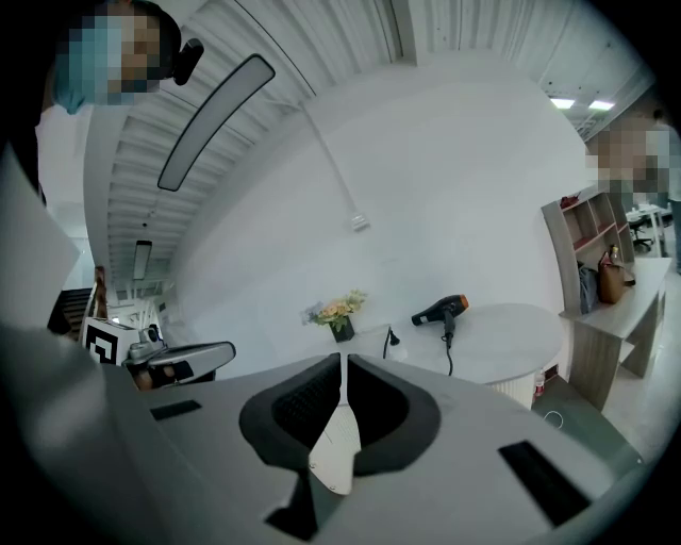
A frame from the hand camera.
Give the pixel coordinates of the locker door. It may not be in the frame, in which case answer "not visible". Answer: not visible
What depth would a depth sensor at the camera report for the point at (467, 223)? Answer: 0.69 m from the camera.
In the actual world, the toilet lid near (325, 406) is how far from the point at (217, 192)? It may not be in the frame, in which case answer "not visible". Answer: not visible
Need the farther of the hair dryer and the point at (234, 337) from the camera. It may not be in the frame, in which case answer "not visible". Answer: I think the point at (234, 337).
